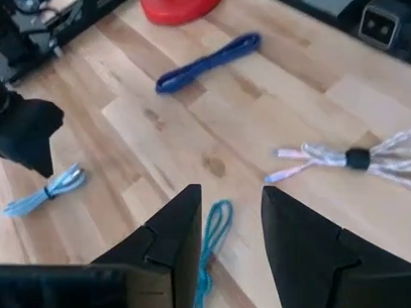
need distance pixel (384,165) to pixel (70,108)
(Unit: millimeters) 440 mm
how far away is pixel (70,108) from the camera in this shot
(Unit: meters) 0.510 m
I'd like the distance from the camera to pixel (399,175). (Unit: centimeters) 32.3 cm
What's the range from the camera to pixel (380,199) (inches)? 12.6 in
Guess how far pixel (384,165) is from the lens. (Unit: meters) 0.322 m
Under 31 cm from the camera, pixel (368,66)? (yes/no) no
